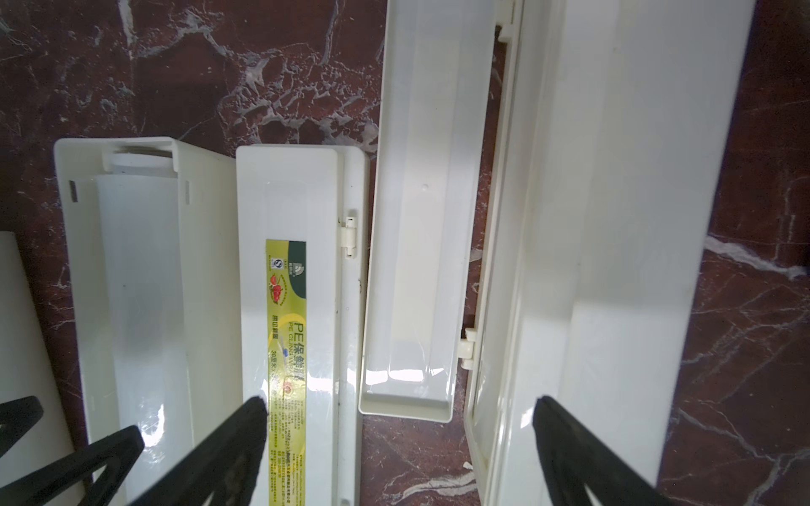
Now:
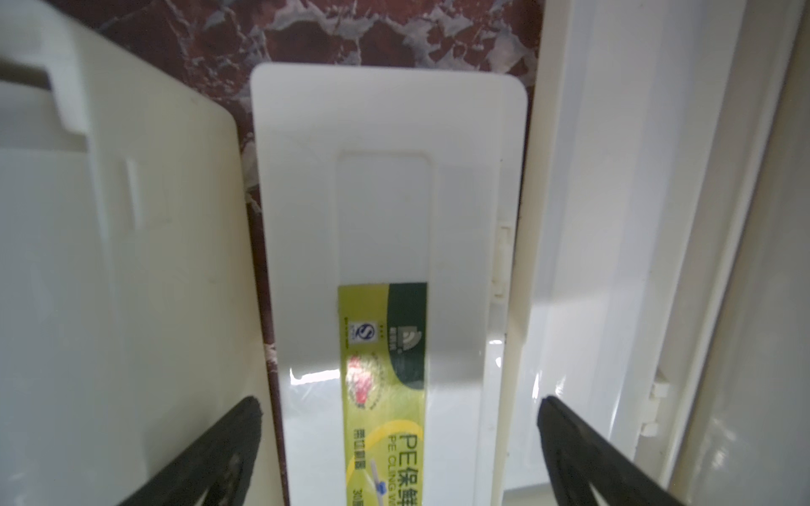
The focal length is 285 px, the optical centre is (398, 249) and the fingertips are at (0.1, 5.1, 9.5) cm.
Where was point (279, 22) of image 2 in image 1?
[263, 121]
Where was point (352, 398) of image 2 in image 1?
[271, 297]
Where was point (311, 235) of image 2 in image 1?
[255, 215]
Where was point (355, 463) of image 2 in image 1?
[272, 335]
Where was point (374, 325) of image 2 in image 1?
[282, 260]
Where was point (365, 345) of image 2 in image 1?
[277, 270]
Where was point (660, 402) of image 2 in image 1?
[472, 344]
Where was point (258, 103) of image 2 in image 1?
[237, 162]
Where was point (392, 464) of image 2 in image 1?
[290, 339]
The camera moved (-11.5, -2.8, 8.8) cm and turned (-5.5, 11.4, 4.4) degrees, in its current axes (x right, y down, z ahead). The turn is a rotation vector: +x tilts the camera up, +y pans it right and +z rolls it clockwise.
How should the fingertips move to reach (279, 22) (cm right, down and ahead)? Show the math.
In image 1: (263, 121)
Lens distortion: small
With the camera's turn undone = (263, 121) rotated by (5.5, -11.4, -4.4) degrees = (162, 81)
Shift in x = 162 - 279 = -117 px
Pixels from centre = 162 - 398 = -236 px
Depth = (focal length * move right - pixels from centre * move ahead) / shift = (285 * (-11.5) - (-236) * 8.8) / (-117) = (-3277.5 - (-2076.8)) / (-117) = -1200.7 / (-117) = 10.3 cm
Right of the camera ~ -4.3 cm
Down from the camera ~ -7.7 cm
Offset = (right, down, depth) - fingertips = (-4.3, -7.7, 10.3) - (0.1, 5.1, 9.5) = (-4.4, -12.8, 0.8) cm
Between the fingers? no
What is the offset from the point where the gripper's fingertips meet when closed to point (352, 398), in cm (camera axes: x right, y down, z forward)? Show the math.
In image 1: (271, 297)
Lens distortion: small
With the camera's turn undone = (271, 297) rotated by (5.5, -11.4, -4.4) degrees = (202, 286)
Shift in x = 202 - 352 = -150 px
Pixels from centre = 202 - 398 = -196 px
Depth = (focal length * move right - pixels from centre * move ahead) / shift = (285 * (-11.5) - (-196) * 8.8) / (-150) = (-3277.5 - (-1724.8)) / (-150) = -1552.7 / (-150) = 10.4 cm
Right of the camera ~ -1.7 cm
Down from the camera ~ 5.1 cm
Offset = (right, down, depth) - fingertips = (-1.7, 5.1, 10.4) - (0.1, 5.1, 9.5) = (-1.8, 0.0, 0.9) cm
Between the fingers? maybe
